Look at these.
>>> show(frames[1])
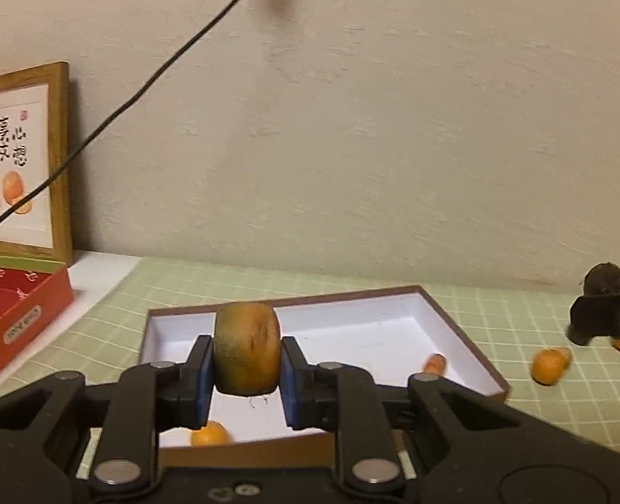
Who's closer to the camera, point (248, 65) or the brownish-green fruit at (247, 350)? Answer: The brownish-green fruit at (247, 350)
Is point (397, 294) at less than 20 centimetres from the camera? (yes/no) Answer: No
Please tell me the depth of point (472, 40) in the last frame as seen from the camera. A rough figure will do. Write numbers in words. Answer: Fifty-two centimetres
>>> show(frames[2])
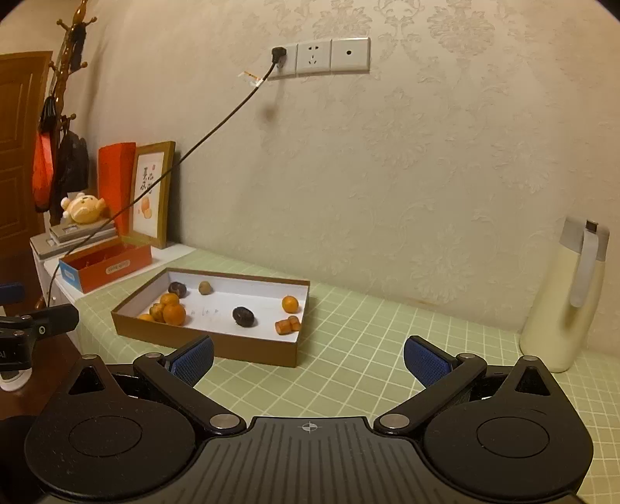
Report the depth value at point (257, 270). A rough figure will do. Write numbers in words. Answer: Seventy-three centimetres
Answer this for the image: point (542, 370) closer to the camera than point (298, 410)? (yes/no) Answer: Yes
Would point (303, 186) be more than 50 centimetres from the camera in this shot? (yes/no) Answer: Yes
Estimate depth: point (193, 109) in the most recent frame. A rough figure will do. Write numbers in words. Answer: Seventy-five centimetres
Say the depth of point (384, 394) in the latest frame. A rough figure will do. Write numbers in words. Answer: Thirty-six centimetres
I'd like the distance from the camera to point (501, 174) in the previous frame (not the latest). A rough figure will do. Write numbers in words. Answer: Fifty-nine centimetres
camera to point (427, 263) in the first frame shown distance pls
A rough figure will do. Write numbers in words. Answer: Sixty-six centimetres
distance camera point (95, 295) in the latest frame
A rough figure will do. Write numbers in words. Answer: Fifty-five centimetres
